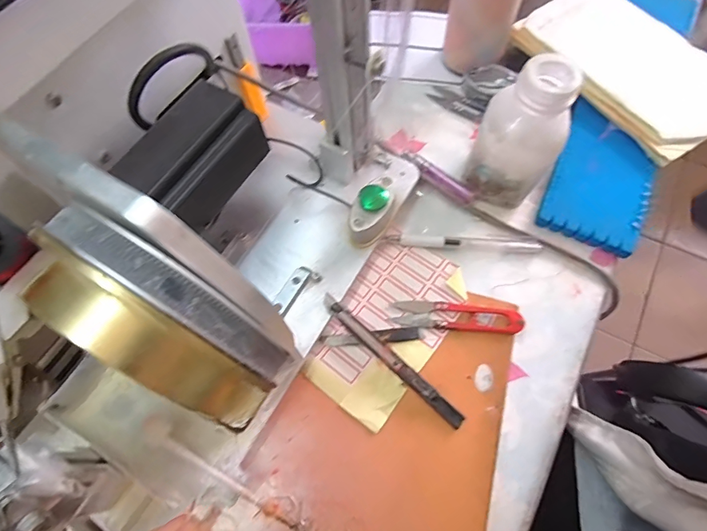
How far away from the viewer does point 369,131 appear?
0.370 metres

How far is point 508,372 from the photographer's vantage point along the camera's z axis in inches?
12.61

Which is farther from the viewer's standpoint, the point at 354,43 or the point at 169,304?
the point at 354,43

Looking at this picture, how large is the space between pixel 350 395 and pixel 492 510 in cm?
12.1

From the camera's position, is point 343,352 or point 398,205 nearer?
point 343,352

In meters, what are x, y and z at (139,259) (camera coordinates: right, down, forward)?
(-0.074, -0.002, 0.145)

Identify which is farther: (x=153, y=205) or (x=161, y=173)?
(x=161, y=173)

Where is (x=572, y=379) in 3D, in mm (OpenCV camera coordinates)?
(165, 86, 316)

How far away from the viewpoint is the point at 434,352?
0.326 metres

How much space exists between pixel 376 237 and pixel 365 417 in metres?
0.142

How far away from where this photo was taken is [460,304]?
338 mm

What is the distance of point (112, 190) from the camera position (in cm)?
14.7

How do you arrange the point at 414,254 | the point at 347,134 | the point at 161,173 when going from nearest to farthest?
the point at 161,173 < the point at 347,134 < the point at 414,254

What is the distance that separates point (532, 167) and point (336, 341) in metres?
0.205

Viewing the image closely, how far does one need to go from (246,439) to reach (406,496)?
11.7cm

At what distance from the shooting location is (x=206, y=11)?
1.001 feet

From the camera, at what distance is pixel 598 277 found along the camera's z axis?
1.140ft

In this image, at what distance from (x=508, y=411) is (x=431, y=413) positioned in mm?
58

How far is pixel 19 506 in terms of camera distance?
166 millimetres

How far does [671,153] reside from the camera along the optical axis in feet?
1.225

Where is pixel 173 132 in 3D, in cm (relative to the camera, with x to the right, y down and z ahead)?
(-11.5, -8.5, 26.8)

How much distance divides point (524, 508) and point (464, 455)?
50 mm

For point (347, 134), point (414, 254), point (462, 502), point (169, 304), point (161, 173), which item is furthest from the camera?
point (414, 254)
